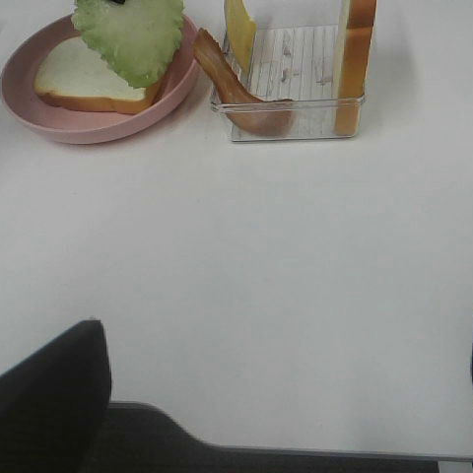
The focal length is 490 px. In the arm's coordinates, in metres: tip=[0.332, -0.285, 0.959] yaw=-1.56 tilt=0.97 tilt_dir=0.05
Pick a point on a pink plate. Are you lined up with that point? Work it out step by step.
Pink plate: pixel (62, 125)
Going straight down, the gripper lands: below the image
Error right in the image ≈ -0.220 m
Error up in the image ≈ 0.310 m
Image right, in the arm's axes = (cos(yaw), sin(yaw)) = (cos(-1.56), sin(-1.56)) = (0.011, -1.000)
Image up, in the arm's axes = (-sin(yaw), cos(yaw)) = (1.000, 0.011)
Move = error right × image right + error up × image up = -0.220 × (0.011, -1.000) + 0.310 × (1.000, 0.011) = (0.308, 0.223) m
Goal = tip + move = (0.332, -0.285) + (0.308, 0.223) = (0.640, -0.062) m
Length of the move = √(0.308² + 0.223²) = 0.380 m
Lined up (within 0.02 m)? 0.380 ≥ 0.02, so no
